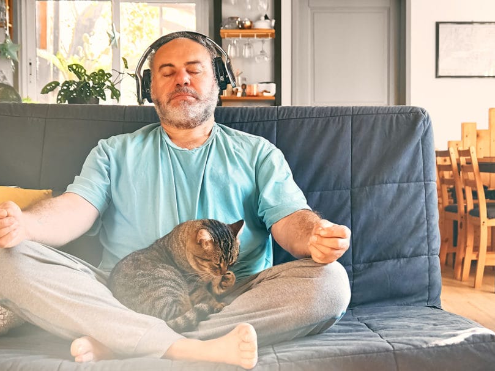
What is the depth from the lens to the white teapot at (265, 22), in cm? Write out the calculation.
Edges: (253, 22), (274, 22)
Actual size across the view ~ 20.6 cm
Apparent size = 274 - 253 = 21 px
Focal length ~ 570 px
Depth = focal length * actual size / apparent size = 570 * 20.6 / 21 = 559.1 cm
